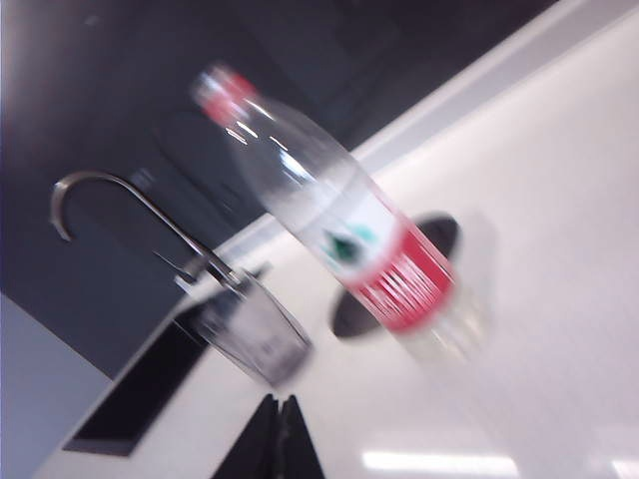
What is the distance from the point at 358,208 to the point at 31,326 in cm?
165.5

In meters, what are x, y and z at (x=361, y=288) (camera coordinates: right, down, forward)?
(0.023, 0.031, 0.280)

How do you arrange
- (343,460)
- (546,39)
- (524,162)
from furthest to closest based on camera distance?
(546,39) > (524,162) > (343,460)

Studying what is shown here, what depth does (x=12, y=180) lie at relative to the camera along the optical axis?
141.1 cm

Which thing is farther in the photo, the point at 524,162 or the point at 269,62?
the point at 269,62

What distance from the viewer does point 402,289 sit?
27.4cm

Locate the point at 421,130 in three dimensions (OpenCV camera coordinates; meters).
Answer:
(0.149, -0.166, 0.699)

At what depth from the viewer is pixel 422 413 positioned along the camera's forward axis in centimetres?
28.8

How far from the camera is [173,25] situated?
818 millimetres

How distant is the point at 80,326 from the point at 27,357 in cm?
27.8

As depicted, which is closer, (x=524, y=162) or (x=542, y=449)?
(x=542, y=449)

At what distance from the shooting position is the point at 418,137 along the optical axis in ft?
2.33

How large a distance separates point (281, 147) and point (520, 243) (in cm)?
20.2

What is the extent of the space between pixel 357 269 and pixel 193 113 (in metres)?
0.77

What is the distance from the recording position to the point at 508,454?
0.740 feet

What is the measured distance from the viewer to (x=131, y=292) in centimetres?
147.7

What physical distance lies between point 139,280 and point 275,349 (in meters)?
1.12

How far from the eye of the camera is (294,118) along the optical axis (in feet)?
0.86

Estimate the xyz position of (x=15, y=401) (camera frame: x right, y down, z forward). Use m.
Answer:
(-0.914, 0.483, 1.338)

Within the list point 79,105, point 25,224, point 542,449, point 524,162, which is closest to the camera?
point 542,449

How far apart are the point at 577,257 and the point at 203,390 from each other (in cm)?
50.5

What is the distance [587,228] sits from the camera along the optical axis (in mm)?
305

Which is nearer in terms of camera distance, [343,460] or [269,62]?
[343,460]
